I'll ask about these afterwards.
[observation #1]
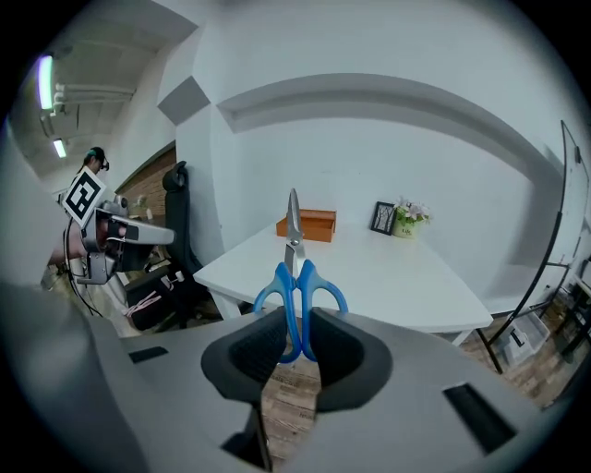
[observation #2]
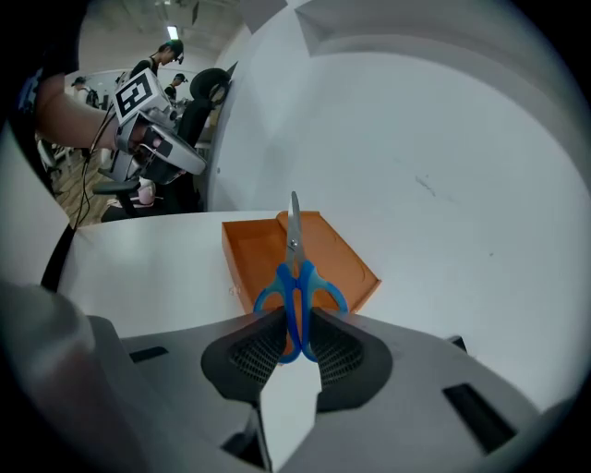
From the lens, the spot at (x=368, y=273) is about 323 millimeters away.
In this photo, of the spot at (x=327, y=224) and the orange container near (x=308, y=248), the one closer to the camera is the orange container near (x=308, y=248).
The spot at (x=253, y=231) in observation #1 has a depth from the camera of 1059 millimeters.
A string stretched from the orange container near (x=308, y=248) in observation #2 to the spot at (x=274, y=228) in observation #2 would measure 94 millimeters.
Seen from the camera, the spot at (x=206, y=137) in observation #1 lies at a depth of 670 millimeters.
